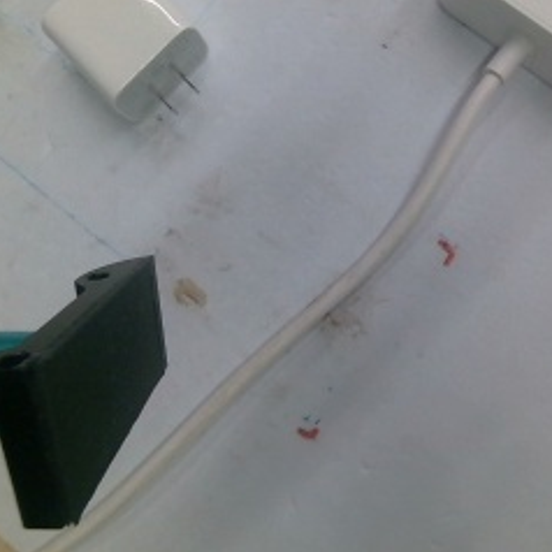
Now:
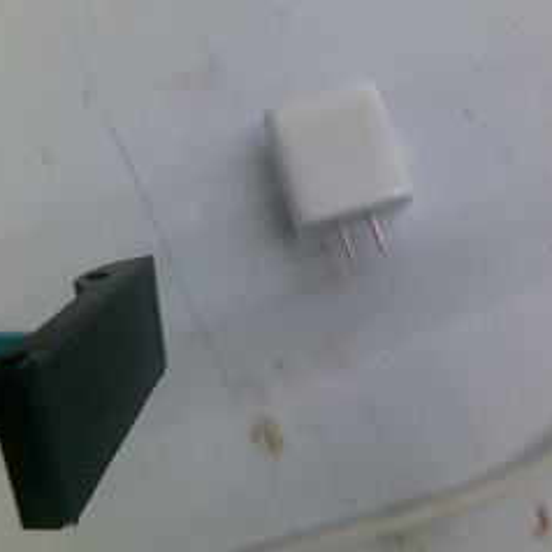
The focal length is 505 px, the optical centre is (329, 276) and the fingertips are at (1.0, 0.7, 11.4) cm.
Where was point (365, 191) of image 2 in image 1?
[154, 46]
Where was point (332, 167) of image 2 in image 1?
[114, 39]
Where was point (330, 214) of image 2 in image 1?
[131, 78]
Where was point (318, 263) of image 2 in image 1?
[163, 134]
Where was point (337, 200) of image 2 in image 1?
[133, 66]
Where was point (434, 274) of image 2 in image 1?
[261, 93]
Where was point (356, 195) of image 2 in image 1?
[147, 54]
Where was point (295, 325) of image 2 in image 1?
[168, 194]
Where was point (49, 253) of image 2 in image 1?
out of view
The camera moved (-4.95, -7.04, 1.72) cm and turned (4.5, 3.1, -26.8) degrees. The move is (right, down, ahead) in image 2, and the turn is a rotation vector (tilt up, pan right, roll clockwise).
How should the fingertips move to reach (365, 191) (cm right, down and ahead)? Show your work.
Match in image 1: (154, 46)
Lens distortion: small
Without the rotation = (154, 46) rotated by (-4.5, -3.1, 26.8) degrees = (243, 30)
Shift in y = 30 − 191 = -161 px
Pixels from centre = 30 − 276 = -246 px
Depth = (focal length × move down − pixels from centre × move ahead) ÷ shift = (505 × (-7.04) − (-246) × 1.72) ÷ (-161) = (-3555.2 − (-423.12)) ÷ (-161) = -3132.08 ÷ (-161) = 19.5 cm
Right of the camera = (x − centre x) × depth ÷ focal length = (365 − 329) × 19.5 ÷ 505 = 1.4 cm
Down from the camera = (y − centre y) × depth ÷ focal length = (191 − 276) × 19.5 ÷ 505 = -3.3 cm
Offset = (right, down, depth) − fingertips = (1.4, -3.3, 19.5) − (1.0, 0.7, 11.4) = (0.4, -4.0, 8.1) cm
Would the fingertips close on that exact spot? no
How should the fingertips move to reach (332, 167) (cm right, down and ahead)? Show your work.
Match in image 1: (114, 39)
Lens distortion: small
Without the rotation = (114, 39) rotated by (-4.5, -3.1, 26.8) degrees = (211, 6)
Shift in y = 6 − 167 = -161 px
Pixels from centre = 6 − 276 = -270 px
Depth = (focal length × move down − pixels from centre × move ahead) ÷ shift = (505 × (-7.04) − (-270) × 1.72) ÷ (-161) = (-3555.2 − (-464.4)) ÷ (-161) = -3090.8 ÷ (-161) = 19.2 cm
Right of the camera = (x − centre x) × depth ÷ focal length = (332 − 329) × 19.2 ÷ 505 = 0.1 cm
Down from the camera = (y − centre y) × depth ÷ focal length = (167 − 276) × 19.2 ÷ 505 = -4.1 cm
Offset = (right, down, depth) − fingertips = (0.1, -4.1, 19.2) − (1.0, 0.7, 11.4) = (-0.9, -4.8, 7.8) cm
Would the fingertips close on that exact spot? no
